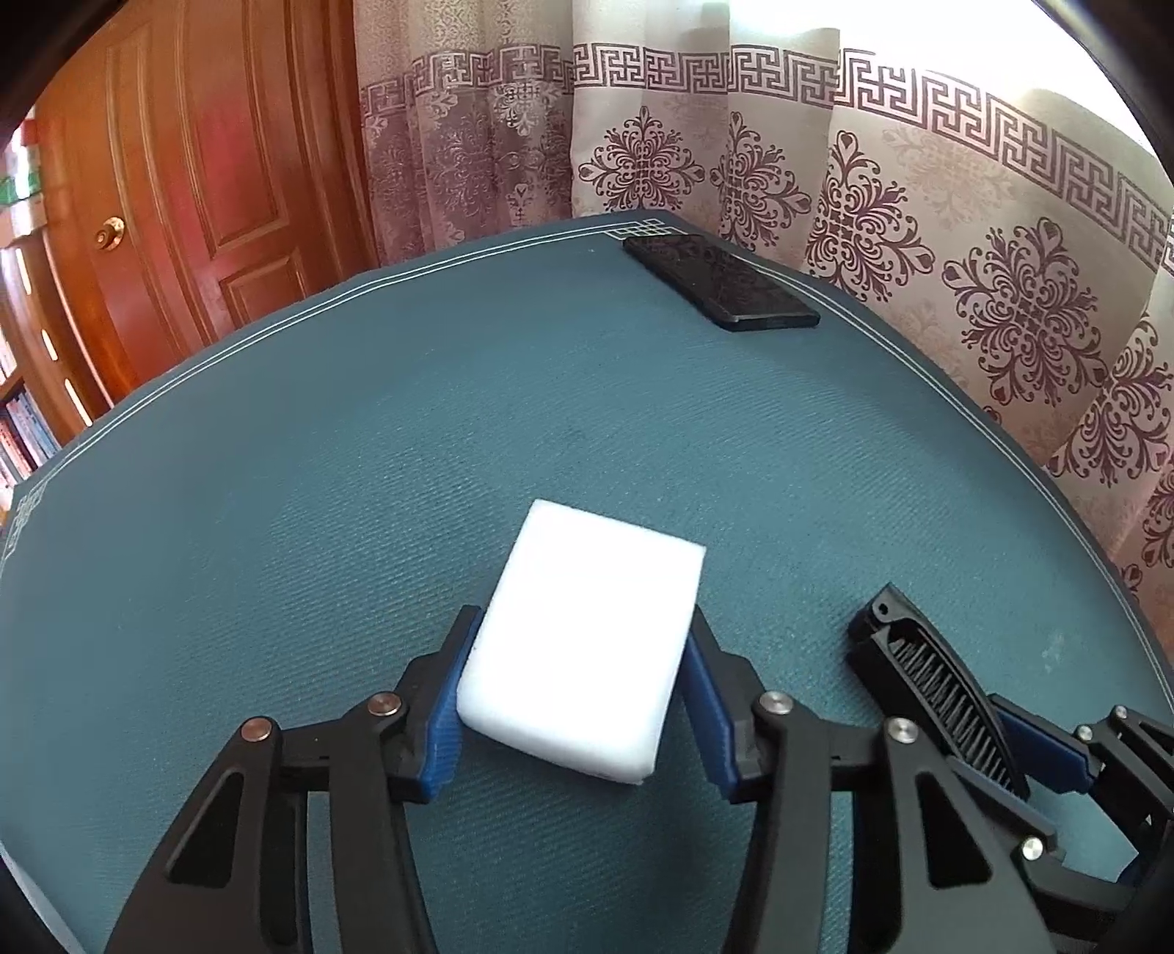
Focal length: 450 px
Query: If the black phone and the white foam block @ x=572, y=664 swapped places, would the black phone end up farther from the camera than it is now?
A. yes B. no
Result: B. no
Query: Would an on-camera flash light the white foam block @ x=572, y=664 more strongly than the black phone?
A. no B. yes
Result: B. yes
